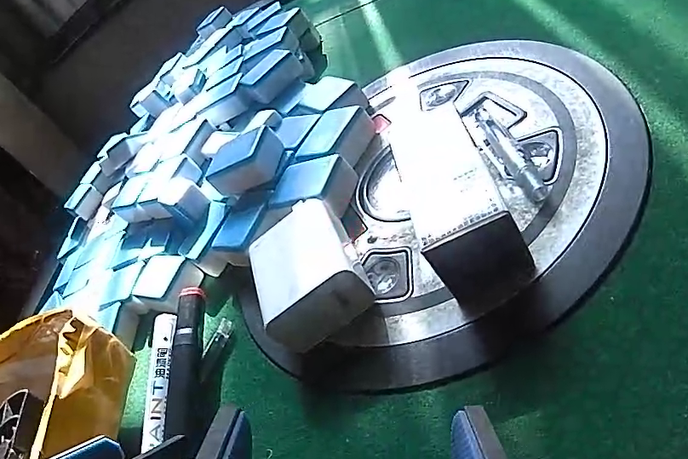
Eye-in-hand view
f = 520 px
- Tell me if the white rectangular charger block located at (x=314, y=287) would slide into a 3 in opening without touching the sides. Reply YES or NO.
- YES
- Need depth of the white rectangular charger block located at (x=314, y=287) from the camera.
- roughly 211 mm
